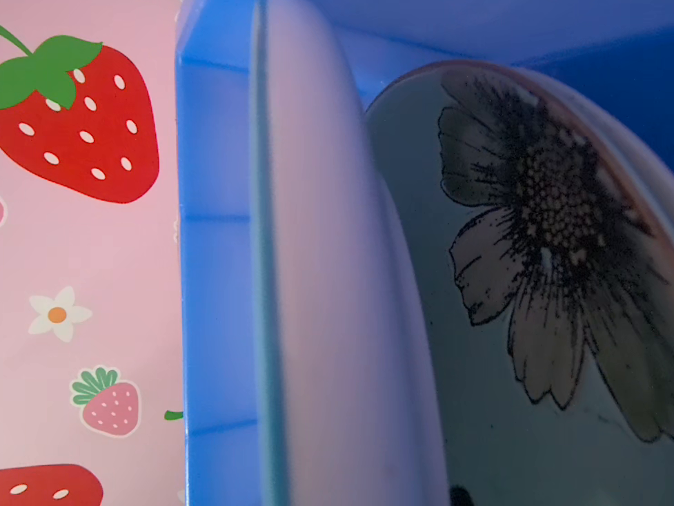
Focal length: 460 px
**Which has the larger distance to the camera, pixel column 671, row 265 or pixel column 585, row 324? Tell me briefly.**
Pixel column 585, row 324, by depth.

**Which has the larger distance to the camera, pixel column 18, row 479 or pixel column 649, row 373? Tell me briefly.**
Pixel column 18, row 479, by depth.

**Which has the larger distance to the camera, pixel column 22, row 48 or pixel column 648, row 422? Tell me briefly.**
Pixel column 22, row 48, by depth.

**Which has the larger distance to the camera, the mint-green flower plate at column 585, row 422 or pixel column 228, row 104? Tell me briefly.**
Pixel column 228, row 104, by depth.

